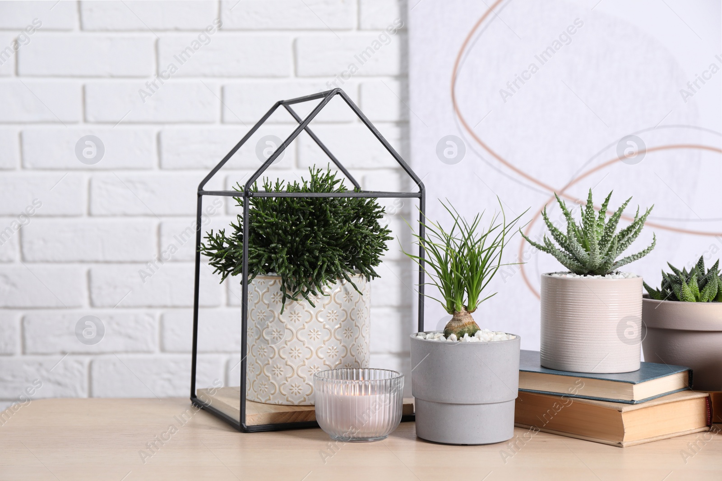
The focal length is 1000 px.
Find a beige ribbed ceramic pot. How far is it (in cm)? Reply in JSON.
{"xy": [591, 324], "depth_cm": 100.8}
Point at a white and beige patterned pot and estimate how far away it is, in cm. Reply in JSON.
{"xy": [303, 337], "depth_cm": 104.1}
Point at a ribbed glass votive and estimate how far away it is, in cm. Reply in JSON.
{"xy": [358, 402], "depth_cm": 96.3}
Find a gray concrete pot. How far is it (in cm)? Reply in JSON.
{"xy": [464, 389], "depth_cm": 95.3}
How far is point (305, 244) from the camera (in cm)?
103.0
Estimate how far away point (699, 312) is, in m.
1.045
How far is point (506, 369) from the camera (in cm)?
96.5
